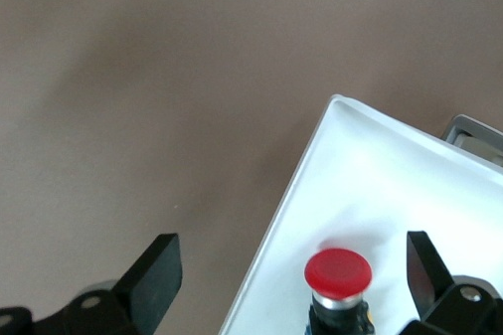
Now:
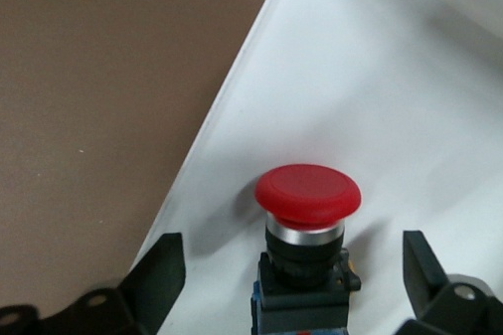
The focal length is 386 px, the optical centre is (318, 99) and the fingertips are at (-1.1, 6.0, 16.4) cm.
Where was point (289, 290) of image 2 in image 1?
[328, 333]
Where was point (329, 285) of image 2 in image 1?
[354, 330]
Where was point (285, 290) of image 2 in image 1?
[328, 334]
